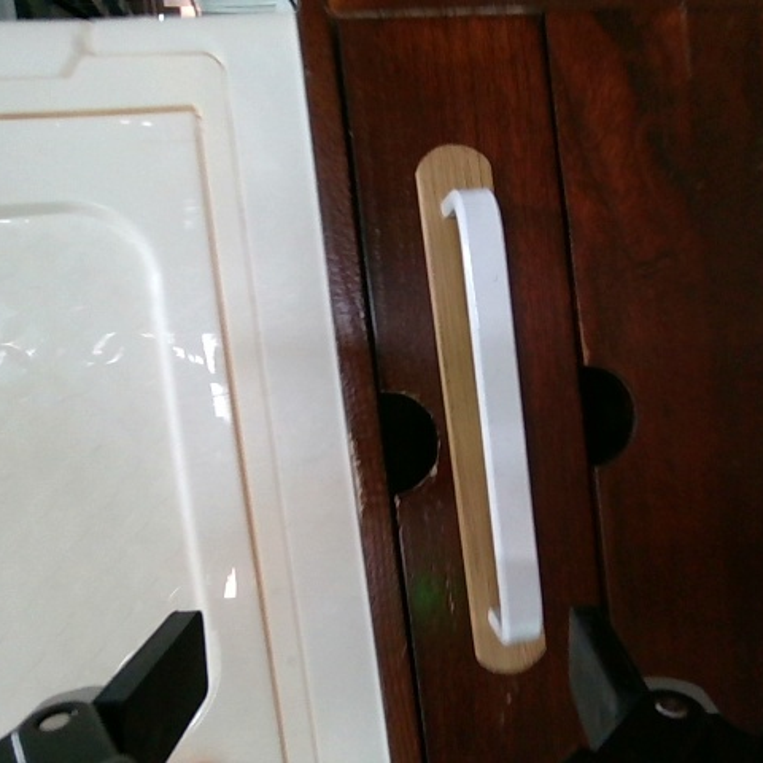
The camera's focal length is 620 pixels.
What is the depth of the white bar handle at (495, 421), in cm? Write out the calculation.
True size ≈ 15.9 cm
Endpoints: (469, 190), (520, 641)
Size in pixels = √((520 - 469)² + (641 - 190)²) = 454 px
Depth = focal length · true size / size in pixels = 620 · 15.9 / 454 = 21.7 cm
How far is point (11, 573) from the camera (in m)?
0.221
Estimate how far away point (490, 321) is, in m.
0.207
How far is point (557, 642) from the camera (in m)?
0.251
